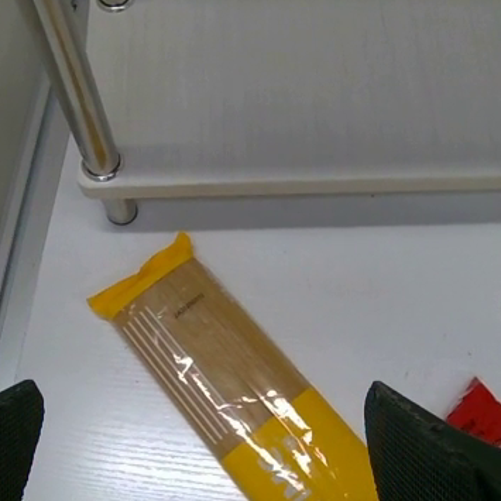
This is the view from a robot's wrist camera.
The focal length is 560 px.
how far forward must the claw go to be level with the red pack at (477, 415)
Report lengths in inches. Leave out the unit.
4.5
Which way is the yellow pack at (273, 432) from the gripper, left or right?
right
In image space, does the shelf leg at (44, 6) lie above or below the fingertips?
Above
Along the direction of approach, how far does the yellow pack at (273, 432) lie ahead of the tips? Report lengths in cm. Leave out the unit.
10.1
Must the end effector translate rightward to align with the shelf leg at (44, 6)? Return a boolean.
False
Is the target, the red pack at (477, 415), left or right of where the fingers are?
right
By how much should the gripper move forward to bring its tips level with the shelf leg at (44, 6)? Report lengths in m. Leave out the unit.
0.200
